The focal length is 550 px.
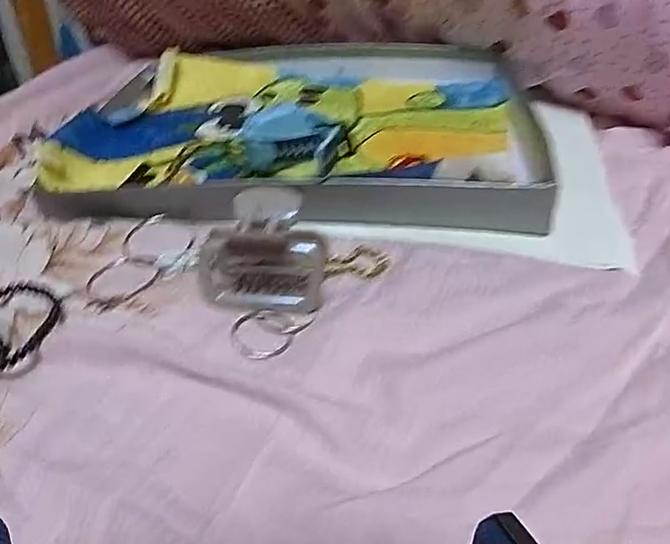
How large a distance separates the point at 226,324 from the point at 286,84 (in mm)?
323

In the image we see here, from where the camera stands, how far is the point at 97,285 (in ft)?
0.97

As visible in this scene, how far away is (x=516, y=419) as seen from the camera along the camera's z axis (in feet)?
0.70

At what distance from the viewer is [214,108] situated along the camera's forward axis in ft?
1.61

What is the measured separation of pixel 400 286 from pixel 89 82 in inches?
19.65

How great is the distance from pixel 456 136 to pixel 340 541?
0.33 meters

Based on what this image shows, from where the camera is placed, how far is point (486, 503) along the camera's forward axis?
18.3cm

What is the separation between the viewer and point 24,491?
0.19 metres

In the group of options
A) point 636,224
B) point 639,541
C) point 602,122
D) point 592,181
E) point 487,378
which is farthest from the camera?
point 602,122

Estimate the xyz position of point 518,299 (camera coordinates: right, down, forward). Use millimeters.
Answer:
(94, 11, 273)

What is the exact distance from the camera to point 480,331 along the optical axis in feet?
0.84

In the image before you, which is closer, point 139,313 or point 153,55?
point 139,313

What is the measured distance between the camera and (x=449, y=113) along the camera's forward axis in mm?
450

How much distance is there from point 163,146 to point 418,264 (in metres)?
0.25

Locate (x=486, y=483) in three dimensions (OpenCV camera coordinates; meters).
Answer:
(0.059, 0.076, 0.190)

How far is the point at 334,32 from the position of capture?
534 millimetres

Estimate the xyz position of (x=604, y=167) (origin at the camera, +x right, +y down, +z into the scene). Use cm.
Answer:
(21.0, -8.6, 38.8)

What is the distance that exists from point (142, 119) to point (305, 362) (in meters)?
0.34

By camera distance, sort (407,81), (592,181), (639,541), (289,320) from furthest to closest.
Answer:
(407,81) > (592,181) > (289,320) > (639,541)

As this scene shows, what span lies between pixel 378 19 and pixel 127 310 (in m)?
0.39

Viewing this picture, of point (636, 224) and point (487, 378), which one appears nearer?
point (487, 378)

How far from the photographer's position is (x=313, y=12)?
51.1 centimetres

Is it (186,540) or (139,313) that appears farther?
(139,313)
